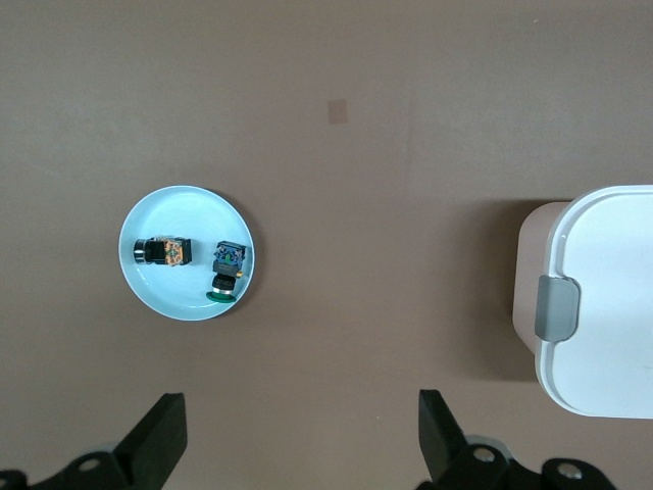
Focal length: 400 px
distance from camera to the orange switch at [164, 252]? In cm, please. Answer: 51.6 centimeters
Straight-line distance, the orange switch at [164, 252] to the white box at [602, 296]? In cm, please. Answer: 50.0 centimeters
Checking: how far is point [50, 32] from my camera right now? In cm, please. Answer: 50.7 centimeters
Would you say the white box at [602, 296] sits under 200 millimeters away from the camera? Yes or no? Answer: No
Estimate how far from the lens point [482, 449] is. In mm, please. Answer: 105 millimeters
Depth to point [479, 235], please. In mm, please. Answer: 527 millimeters
